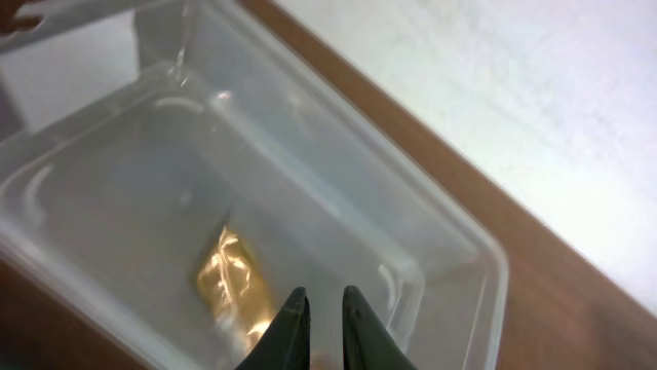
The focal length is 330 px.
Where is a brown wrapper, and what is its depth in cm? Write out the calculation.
Pixel: (231, 286)
Edge pixels: (208, 307), (259, 273)
Size in pixels = √((259 - 208)² + (307 - 273)²) = 61 px
Actual size ≈ 4.5 cm
Depth = focal length · actual size / size in pixels = 330 · 4.5 / 61 = 24.3 cm
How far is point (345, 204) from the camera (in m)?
0.326
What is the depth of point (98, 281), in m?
0.219
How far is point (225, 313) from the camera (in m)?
0.245
